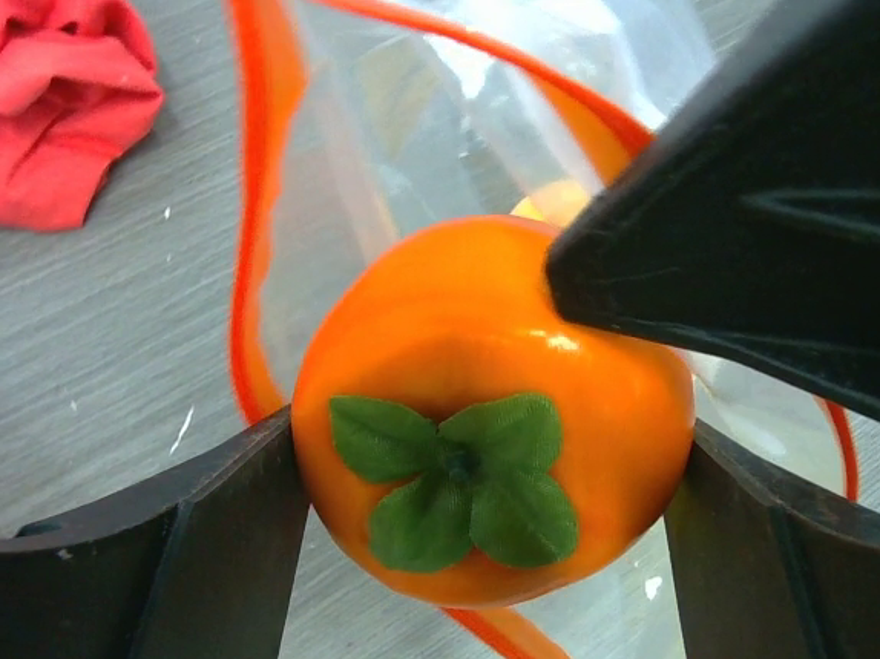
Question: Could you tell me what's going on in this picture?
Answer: Black gripper fingers are holding a shiny orange fruit, which looks like a persimmon with green leaves on top. Behind it is a clear plastic bag with orange edging, lying on a grey surface. A crumpled red cloth sits in the upper left corner.

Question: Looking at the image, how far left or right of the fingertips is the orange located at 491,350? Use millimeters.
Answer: right 2 millimeters

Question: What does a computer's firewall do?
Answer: It monitors network traffic and blocks connections that its rules don't allow.

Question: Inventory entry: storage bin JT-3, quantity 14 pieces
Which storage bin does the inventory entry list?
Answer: The entry lists storage bin JT-3.

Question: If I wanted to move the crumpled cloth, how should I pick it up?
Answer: Pinch a raised fold and lift.

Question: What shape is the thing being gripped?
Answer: It is round and slightly flattened, a bit like a tomato.

